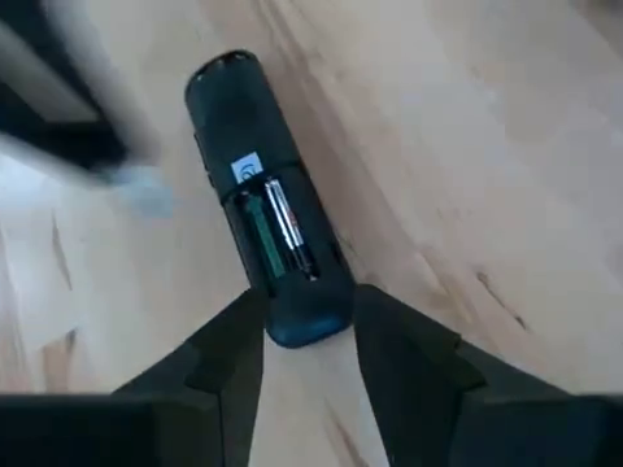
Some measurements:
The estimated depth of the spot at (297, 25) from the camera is 21 centimeters.
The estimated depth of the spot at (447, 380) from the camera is 6 centimeters.
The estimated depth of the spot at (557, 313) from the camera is 15 centimeters.
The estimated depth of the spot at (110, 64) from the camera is 24 centimeters.
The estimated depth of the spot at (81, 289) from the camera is 22 centimeters.
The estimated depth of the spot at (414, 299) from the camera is 17 centimeters.
